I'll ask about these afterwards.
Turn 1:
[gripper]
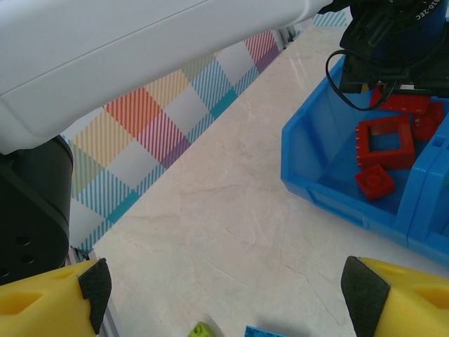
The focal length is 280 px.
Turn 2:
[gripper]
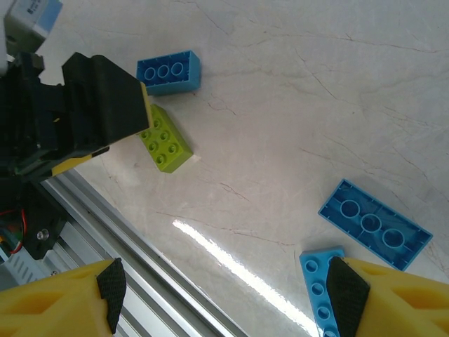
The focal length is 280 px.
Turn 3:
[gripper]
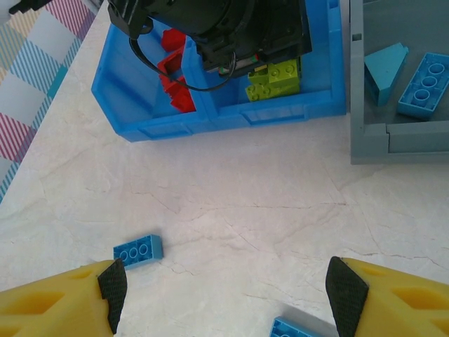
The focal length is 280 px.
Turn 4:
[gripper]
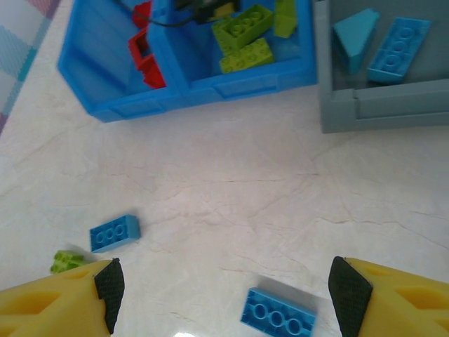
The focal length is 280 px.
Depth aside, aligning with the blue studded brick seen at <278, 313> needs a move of 5.1 cm to the right and 15.6 cm down.
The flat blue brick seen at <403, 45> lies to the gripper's right.
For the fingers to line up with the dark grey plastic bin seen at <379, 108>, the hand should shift 13.4 cm to the right.
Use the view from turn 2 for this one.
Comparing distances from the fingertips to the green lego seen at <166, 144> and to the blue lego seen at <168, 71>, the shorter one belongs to the green lego.
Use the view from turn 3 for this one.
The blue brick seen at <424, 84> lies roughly 30.3 cm from the fingertips.
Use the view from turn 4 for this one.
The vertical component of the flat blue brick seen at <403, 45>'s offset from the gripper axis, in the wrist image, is 6.3 cm up.
